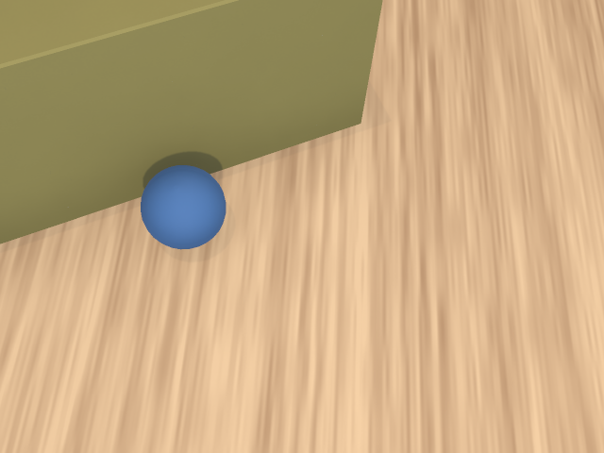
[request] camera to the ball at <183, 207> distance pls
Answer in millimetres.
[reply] ~224 mm
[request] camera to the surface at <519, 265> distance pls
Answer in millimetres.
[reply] ~251 mm
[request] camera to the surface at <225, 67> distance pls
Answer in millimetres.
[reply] ~208 mm
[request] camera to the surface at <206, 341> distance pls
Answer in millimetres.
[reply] ~236 mm
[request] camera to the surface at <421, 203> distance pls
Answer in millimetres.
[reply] ~263 mm
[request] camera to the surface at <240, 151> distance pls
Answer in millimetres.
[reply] ~260 mm
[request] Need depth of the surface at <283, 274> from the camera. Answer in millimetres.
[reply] ~248 mm
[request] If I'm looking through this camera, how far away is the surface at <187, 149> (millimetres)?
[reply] ~244 mm
